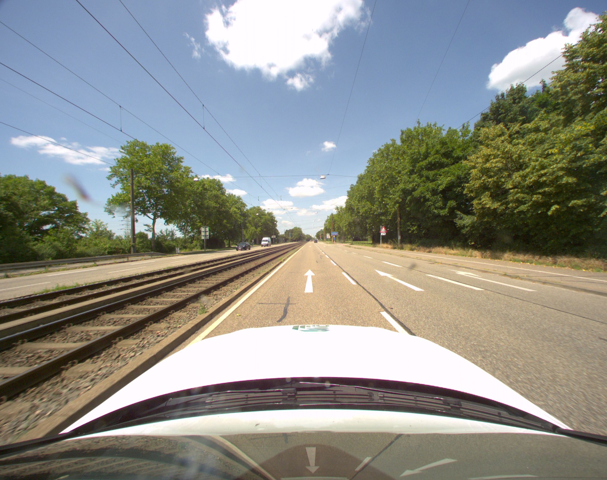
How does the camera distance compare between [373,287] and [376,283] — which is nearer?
[373,287]

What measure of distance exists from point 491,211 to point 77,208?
83782 mm

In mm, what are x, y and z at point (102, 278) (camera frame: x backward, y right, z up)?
(-11307, -10223, -1961)

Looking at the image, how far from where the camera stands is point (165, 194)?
112 ft

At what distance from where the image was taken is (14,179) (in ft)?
161

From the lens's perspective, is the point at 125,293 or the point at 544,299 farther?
the point at 125,293

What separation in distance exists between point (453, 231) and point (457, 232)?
0.43 meters

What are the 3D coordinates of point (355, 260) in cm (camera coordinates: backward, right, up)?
(-1655, 347, -159)

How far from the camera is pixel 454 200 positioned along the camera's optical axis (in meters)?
18.8

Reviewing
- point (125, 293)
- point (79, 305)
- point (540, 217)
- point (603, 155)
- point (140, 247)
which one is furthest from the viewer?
point (140, 247)

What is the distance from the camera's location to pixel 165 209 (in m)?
34.6

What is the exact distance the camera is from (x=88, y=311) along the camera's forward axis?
5.21m

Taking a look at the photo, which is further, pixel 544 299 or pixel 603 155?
pixel 603 155

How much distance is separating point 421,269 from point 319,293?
7382 millimetres

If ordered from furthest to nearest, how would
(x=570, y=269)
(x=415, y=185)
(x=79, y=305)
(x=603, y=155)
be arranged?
(x=415, y=185)
(x=570, y=269)
(x=603, y=155)
(x=79, y=305)

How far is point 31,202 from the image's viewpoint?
44.6 m

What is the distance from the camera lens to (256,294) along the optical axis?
21.2 ft

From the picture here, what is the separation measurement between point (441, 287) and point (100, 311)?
29.4ft

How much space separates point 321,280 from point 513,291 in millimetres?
5841

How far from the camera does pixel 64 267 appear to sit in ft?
62.4

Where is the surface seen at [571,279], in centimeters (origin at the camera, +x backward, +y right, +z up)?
(-758, 882, -134)

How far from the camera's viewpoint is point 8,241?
18845 millimetres

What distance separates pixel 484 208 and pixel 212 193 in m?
53.9
